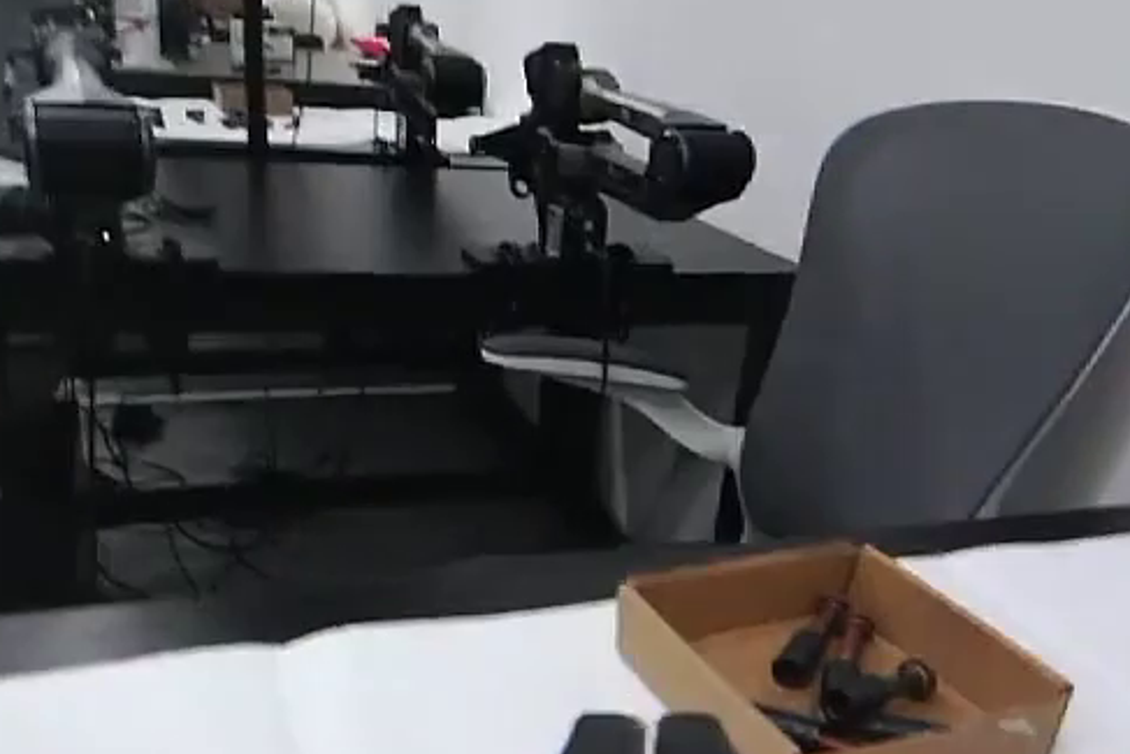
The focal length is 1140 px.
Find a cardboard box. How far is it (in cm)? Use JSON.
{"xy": [729, 625], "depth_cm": 59.8}
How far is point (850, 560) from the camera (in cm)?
62.1
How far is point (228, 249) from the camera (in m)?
1.308
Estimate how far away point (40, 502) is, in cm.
147.2
